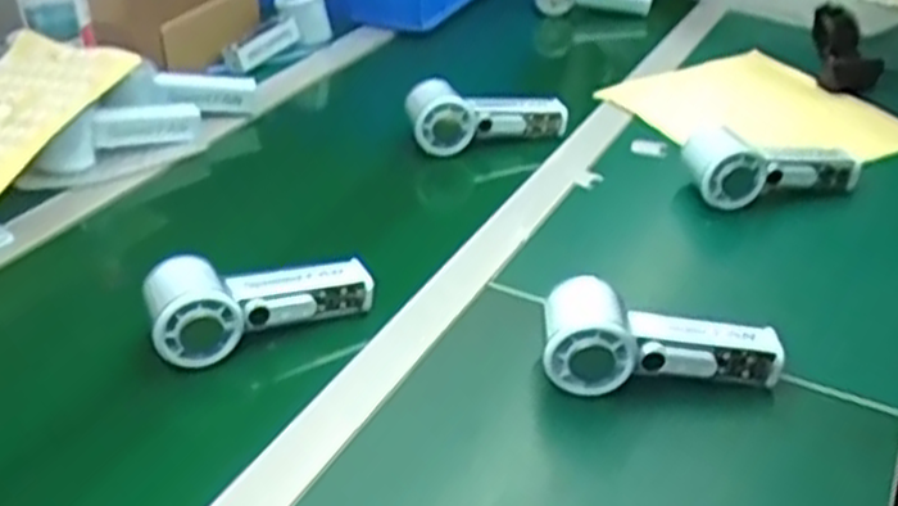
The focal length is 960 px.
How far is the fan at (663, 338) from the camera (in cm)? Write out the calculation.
Edges: (543, 347), (784, 348)
Physical span: about 15.4 cm
Span in the image = sqrt((784 - 543)^2 + (348 - 347)^2) = 241 px
Depth = focal length * physical span / span in the image = 960 * 15.4 / 241 = 61.3 cm
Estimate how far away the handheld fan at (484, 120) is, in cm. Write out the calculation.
Edges: (404, 105), (565, 133)
Physical span: about 15.5 cm
Span in the image = sqrt((565 - 404)^2 + (133 - 105)^2) = 163 px
Depth = focal length * physical span / span in the image = 960 * 15.5 / 163 = 91.3 cm
